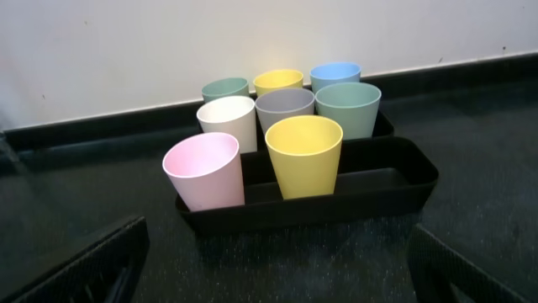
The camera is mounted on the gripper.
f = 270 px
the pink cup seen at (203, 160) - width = 7.2 centimeters.
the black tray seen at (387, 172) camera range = 34.8 centimeters.
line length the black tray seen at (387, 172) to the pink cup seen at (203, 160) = 23.3 centimeters.
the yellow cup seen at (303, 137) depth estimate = 32.3 centimeters.
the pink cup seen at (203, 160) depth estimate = 31.4 centimeters.
